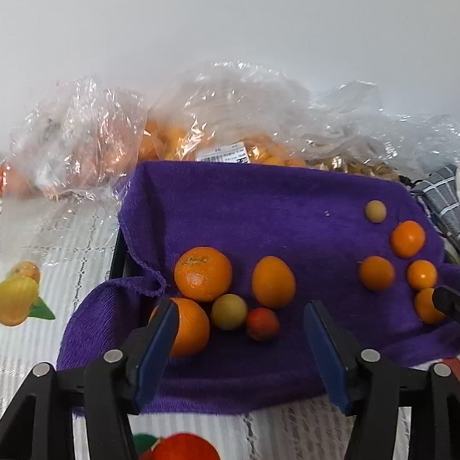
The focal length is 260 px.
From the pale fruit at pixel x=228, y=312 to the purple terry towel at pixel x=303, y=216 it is 15 centimetres.
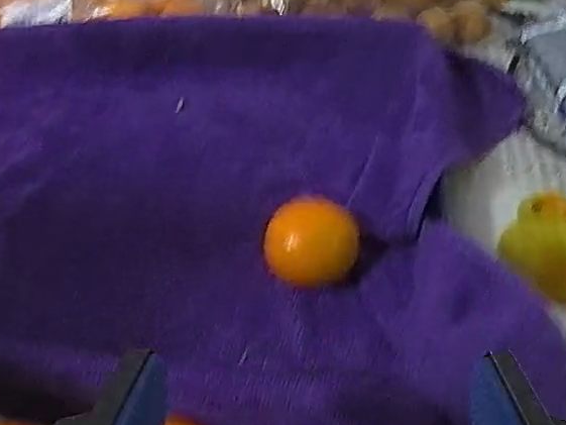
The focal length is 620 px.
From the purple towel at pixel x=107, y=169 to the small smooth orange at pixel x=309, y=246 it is 12 centimetres.
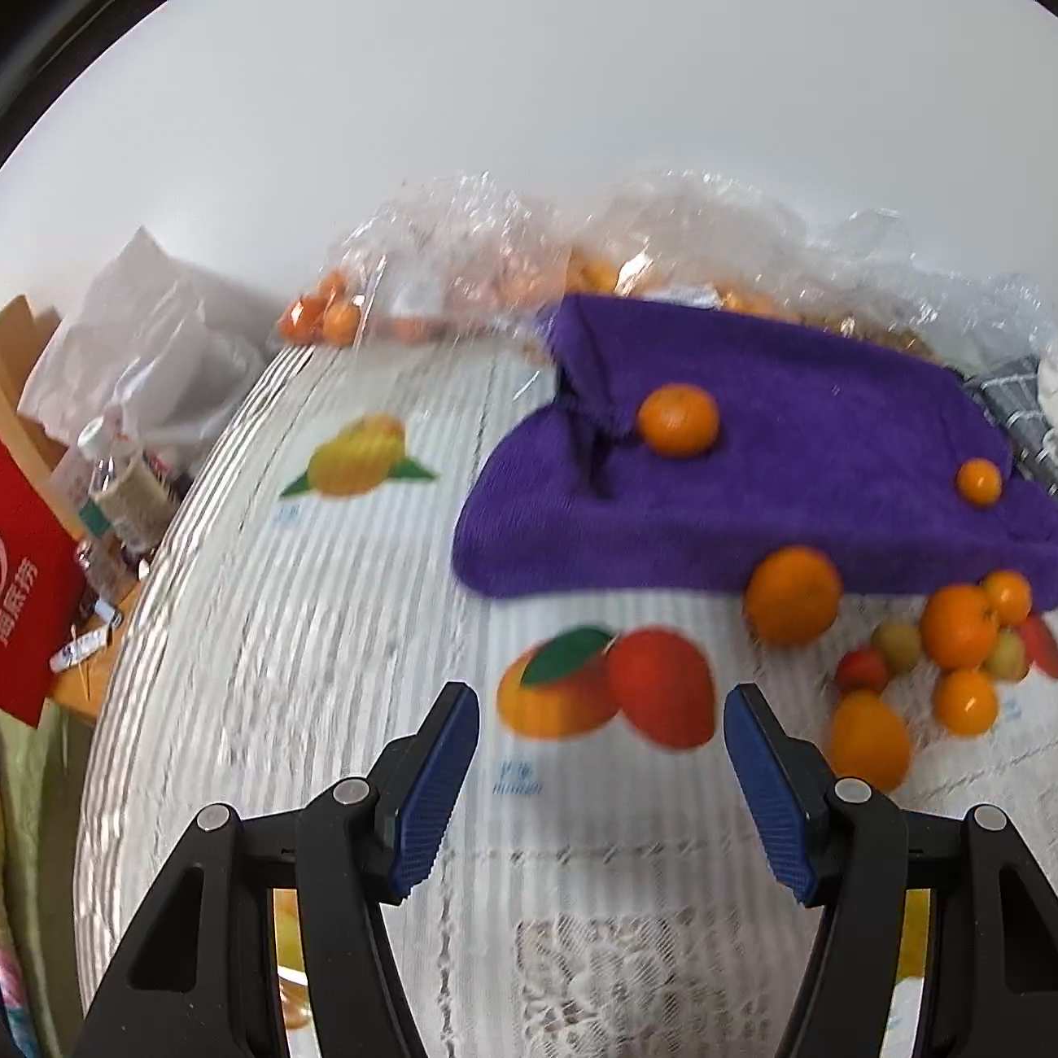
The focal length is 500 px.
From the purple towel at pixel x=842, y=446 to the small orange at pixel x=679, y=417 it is 13 centimetres.
